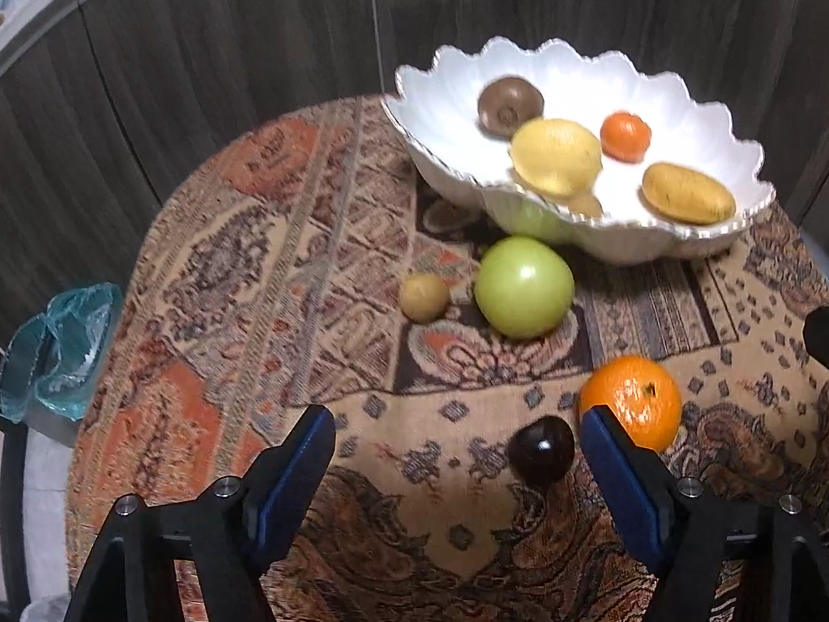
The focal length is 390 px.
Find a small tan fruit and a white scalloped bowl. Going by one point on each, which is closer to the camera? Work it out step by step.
Small tan fruit: at (422, 297), depth ≈ 18.9 cm
White scalloped bowl: at (700, 239), depth ≈ 16.5 cm
Compare the depths: 16.5 < 18.9
Closer to the camera: white scalloped bowl
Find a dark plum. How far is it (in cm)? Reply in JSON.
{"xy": [541, 449], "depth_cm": 14.2}
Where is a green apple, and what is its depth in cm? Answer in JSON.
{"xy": [523, 286], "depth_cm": 17.1}
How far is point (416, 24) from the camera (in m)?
0.41
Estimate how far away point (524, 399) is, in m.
0.17
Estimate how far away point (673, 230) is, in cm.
15.2
